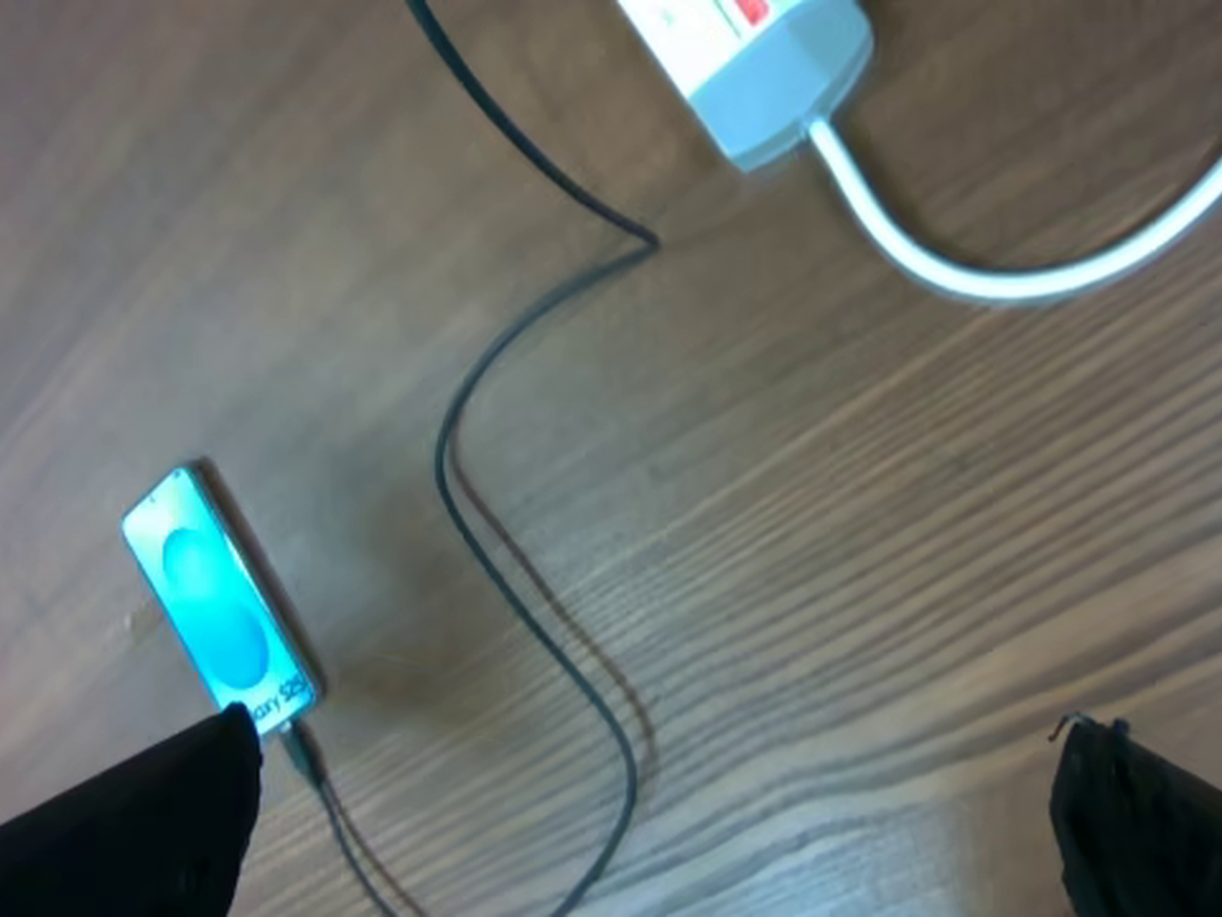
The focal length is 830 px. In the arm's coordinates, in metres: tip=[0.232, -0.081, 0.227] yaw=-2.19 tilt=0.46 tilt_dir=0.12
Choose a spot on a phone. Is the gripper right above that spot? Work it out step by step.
Phone: pixel (199, 571)
Where the gripper would land: (858, 495)
Error right in the image: about -0.341 m
Error up in the image: about -0.060 m
Image right, in the arm's axes = (cos(yaw), sin(yaw)) = (cos(-2.19), sin(-2.19)) = (-0.580, -0.814)
Image up, in the arm's axes = (-sin(yaw), cos(yaw)) = (0.814, -0.580)
Move = error right * image right + error up * image up = -0.341 * (-0.580, -0.814) + (-0.060) * (0.814, -0.580) = (0.149, 0.312) m
Target = tip + move = (0.232, -0.081) + (0.149, 0.312) = (0.381, 0.231) m
Distance to move = sqrt(0.149^2 + 0.312^2) = 0.346 m
Lined up (within 0.02 m)? 0.346 >= 0.02, so no
